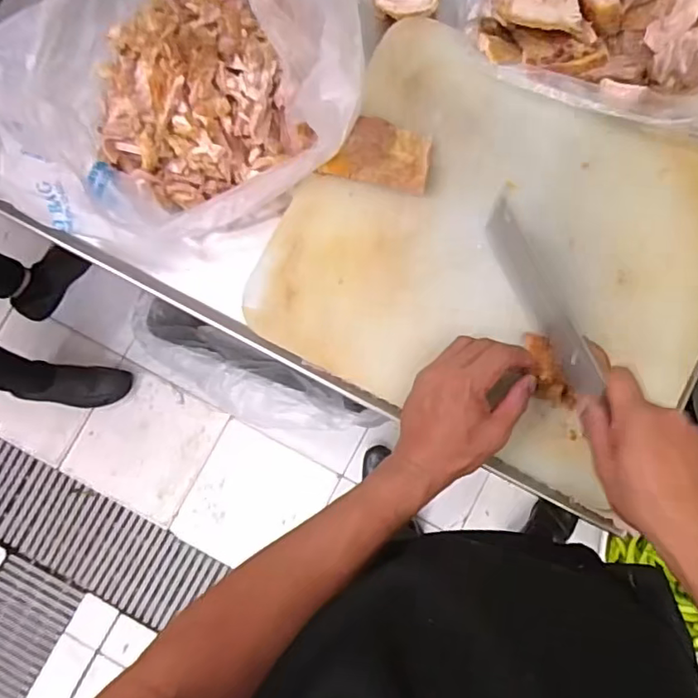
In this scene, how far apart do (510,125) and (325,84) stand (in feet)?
0.577

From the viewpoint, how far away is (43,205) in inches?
20.11

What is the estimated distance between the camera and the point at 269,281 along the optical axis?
1.775ft

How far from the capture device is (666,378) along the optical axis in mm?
475

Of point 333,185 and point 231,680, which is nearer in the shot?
point 231,680

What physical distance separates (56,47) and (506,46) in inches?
15.12

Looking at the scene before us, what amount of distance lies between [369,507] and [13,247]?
122.4 centimetres

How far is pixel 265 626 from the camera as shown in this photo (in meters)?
0.372

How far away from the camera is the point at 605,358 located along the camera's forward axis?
0.483 meters

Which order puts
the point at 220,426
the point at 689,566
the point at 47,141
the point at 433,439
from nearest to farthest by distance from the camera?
the point at 689,566 < the point at 433,439 < the point at 47,141 < the point at 220,426

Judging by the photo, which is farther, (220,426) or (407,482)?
(220,426)

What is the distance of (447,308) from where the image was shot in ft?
1.732

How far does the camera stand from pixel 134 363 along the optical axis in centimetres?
145.6

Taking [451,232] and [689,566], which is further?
[451,232]

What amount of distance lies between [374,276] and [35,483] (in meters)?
1.281

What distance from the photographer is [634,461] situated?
0.370m

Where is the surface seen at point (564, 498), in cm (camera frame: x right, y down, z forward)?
(19.4, 13.3, 50.0)

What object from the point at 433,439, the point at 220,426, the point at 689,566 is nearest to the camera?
the point at 689,566

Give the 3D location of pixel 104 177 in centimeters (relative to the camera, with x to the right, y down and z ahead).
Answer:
(-20.1, -14.6, 52.9)

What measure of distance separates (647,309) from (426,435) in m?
0.233

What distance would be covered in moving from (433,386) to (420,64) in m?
0.315

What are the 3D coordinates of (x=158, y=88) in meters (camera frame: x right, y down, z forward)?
(-0.158, -0.223, 0.525)

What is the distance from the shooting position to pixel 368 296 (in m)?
0.537
